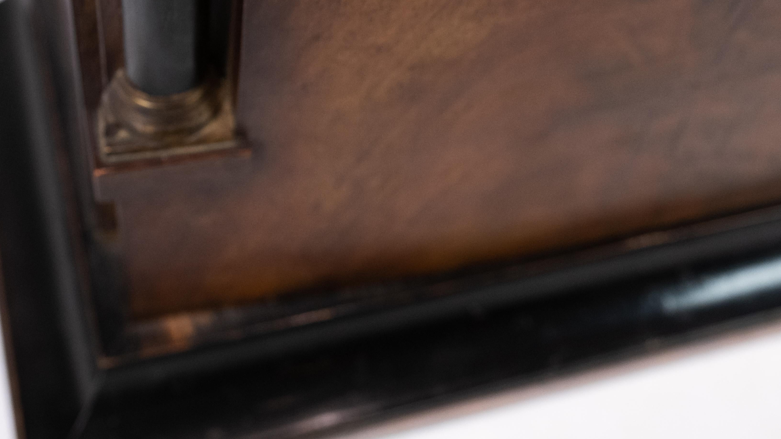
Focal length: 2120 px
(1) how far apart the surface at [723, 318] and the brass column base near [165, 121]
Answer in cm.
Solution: 16.4 centimeters.
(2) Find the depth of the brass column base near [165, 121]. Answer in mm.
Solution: 401 millimeters.
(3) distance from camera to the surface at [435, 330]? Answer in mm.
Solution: 485 millimeters.
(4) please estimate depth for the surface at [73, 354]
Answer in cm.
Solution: 46.5 centimeters.
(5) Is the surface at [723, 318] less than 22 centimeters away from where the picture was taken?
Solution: No.
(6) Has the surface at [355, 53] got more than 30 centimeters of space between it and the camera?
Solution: Yes.
